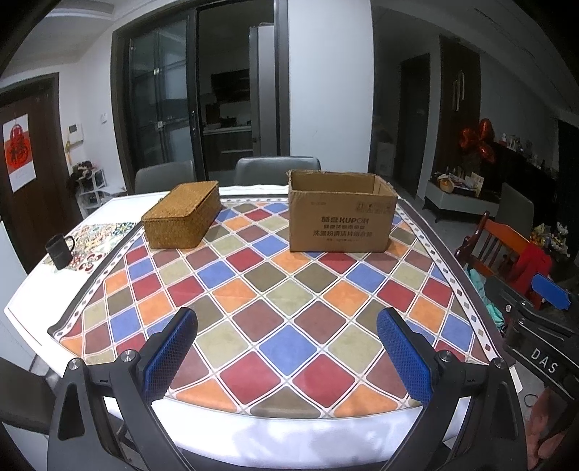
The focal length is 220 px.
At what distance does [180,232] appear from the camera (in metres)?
0.500

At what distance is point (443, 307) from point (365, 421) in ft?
0.897

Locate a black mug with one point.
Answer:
(60, 250)

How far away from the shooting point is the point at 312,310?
1.217 ft

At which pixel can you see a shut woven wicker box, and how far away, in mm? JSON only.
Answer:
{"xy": [183, 217], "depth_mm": 480}

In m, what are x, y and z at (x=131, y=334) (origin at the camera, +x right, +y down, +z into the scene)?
(-0.282, 0.160, 0.309)

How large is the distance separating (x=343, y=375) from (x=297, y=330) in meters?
0.104

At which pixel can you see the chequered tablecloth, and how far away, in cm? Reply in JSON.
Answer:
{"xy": [275, 308], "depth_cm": 37.5}

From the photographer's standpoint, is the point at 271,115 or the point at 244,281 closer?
the point at 244,281

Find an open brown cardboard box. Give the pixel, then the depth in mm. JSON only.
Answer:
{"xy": [340, 217], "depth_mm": 448}

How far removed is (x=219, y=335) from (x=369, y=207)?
1.212 feet

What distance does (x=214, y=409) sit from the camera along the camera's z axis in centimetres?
22.4

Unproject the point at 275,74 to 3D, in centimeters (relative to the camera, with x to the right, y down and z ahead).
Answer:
(-8.2, -122.2, 123.4)

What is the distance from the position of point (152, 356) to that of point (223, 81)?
395.7 cm

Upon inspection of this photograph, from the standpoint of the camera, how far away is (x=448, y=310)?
13.45 inches

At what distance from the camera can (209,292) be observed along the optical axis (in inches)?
15.97

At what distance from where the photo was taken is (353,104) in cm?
125.8

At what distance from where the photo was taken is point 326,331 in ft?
1.095

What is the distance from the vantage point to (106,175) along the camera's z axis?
1578 mm

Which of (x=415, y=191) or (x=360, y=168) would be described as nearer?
(x=360, y=168)

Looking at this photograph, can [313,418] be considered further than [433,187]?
No
